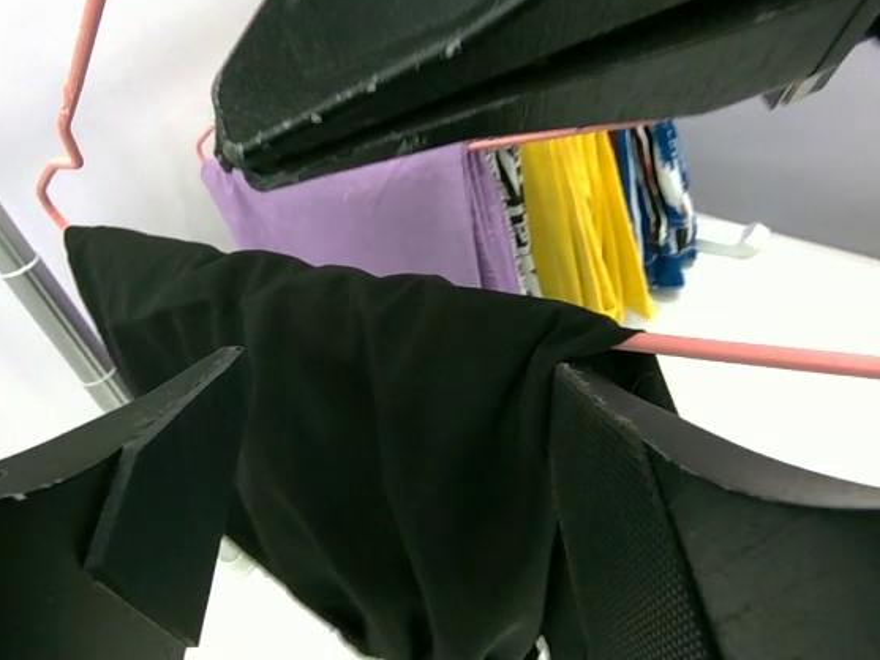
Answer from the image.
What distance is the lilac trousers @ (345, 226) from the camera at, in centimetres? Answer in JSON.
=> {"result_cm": 43.9}
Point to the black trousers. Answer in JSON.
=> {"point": [345, 360]}
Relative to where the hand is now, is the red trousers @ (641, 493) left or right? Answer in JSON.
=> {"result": null}
